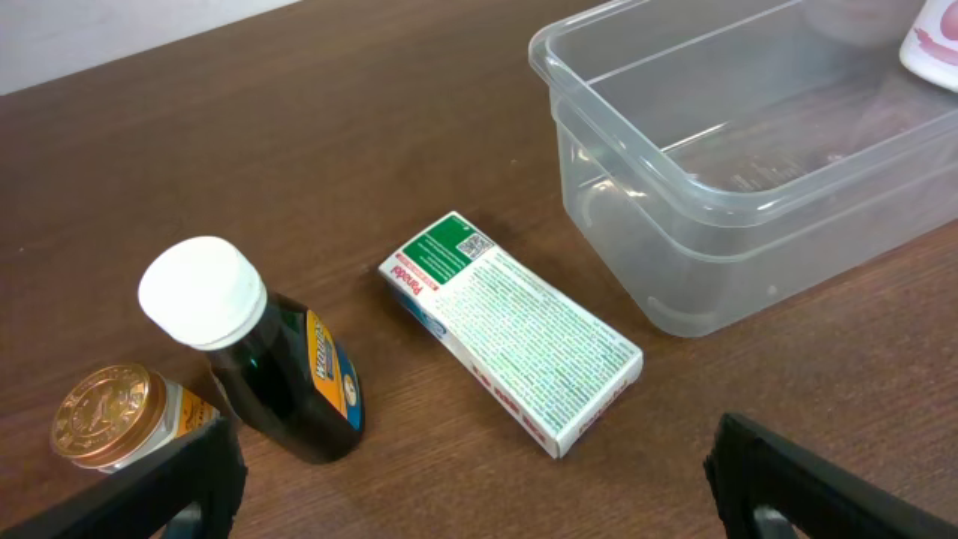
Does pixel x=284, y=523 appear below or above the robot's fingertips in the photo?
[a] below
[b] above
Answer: a
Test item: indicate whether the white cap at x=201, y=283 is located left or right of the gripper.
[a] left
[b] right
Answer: a
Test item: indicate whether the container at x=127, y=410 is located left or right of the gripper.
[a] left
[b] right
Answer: a
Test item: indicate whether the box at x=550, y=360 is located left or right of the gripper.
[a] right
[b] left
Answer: a
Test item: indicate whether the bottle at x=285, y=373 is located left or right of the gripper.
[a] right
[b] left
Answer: b
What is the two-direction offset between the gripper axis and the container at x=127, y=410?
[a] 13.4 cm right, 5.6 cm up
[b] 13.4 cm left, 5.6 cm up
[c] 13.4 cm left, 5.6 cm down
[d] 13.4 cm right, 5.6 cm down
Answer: c
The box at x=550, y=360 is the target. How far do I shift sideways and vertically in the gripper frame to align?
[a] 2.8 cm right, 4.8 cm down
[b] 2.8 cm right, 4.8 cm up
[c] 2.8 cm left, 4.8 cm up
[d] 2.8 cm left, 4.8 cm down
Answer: a
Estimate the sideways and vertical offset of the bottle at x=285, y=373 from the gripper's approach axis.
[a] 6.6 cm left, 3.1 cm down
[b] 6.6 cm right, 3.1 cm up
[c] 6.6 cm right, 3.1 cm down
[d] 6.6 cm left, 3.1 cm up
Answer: a
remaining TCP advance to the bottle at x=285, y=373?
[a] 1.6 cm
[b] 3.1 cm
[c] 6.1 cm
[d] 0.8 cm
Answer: c
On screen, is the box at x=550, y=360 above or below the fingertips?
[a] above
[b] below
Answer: a
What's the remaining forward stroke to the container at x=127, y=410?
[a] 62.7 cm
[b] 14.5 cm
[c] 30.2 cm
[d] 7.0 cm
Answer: d
